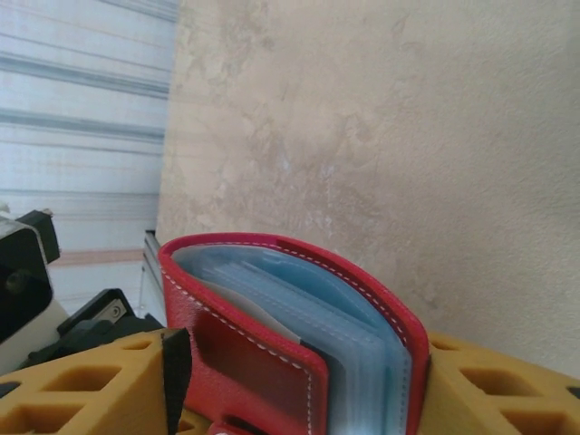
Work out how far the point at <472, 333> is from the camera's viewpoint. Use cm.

The depth is 15.5 cm.

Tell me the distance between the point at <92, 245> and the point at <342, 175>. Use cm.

That's roughly 54.4 cm.

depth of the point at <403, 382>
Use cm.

Around 7.6 cm.

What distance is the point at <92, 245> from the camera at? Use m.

Estimated at 0.614 m.

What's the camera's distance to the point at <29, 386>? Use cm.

The point at <29, 386> sits about 6.3 cm away.

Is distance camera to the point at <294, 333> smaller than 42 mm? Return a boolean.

False

